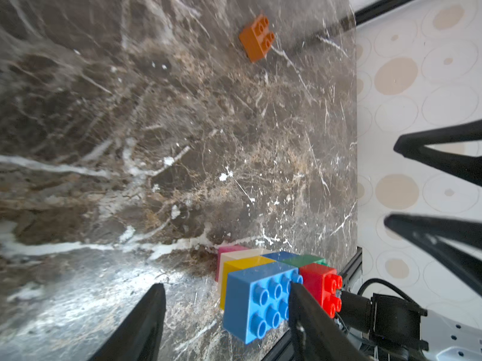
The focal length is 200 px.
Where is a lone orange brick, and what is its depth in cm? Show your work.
Location: (258, 38)
Opposite edges: (242, 45), (272, 31)
Apparent size = √((272 - 242)² + (45 - 31)²) = 33 px
Actual size ≈ 3.9 cm
Depth = focal length × actual size / apparent size = 200 × 3.9 / 33 = 23.6 cm
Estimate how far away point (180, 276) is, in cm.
17.2
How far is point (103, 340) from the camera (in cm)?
12.9
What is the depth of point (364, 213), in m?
0.676
